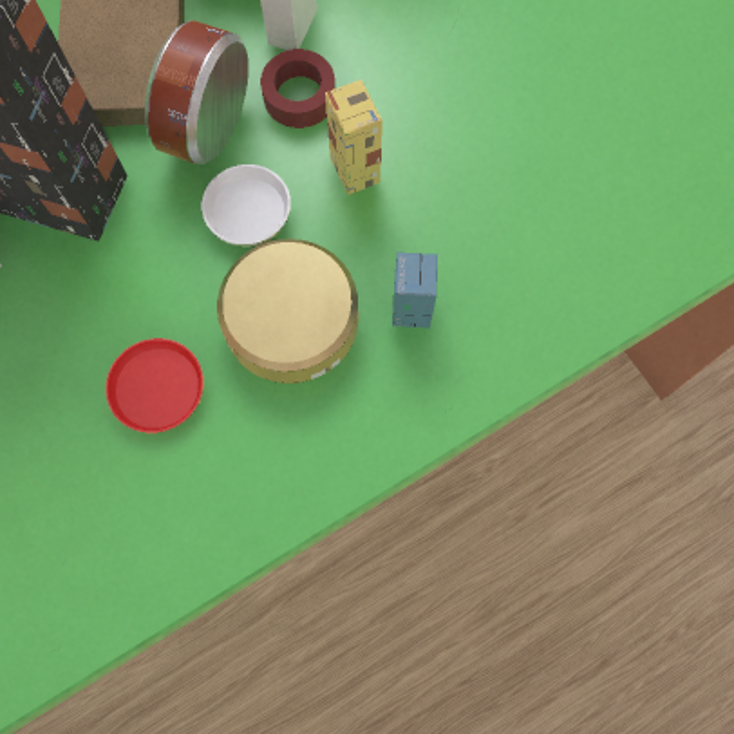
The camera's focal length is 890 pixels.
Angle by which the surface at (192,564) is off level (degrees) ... 0°
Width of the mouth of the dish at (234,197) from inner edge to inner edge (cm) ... 5 centimeters
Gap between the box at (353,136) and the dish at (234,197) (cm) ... 4 centimeters
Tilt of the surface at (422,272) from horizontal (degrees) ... 0°
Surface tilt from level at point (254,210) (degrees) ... 0°
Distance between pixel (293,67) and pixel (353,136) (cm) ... 12 centimeters
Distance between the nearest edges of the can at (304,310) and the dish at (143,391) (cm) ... 2 centimeters
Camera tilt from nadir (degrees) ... 16°
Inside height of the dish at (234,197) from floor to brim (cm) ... 1 centimeter
